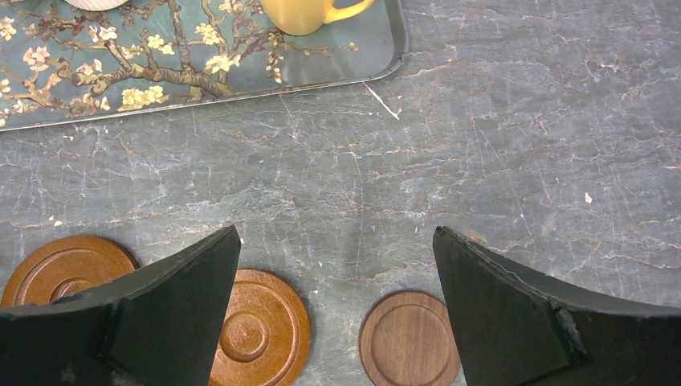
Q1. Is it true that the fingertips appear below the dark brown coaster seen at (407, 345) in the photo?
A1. Nope

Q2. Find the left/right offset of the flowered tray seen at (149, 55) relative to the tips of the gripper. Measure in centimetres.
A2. left: 18.0

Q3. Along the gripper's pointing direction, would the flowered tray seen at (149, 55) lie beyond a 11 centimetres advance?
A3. Yep

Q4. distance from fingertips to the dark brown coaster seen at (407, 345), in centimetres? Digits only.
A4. 19.3

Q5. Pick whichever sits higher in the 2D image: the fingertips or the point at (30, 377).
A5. The fingertips

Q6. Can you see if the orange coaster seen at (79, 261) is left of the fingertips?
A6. Yep

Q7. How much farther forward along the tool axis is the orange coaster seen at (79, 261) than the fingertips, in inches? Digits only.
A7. 2.2

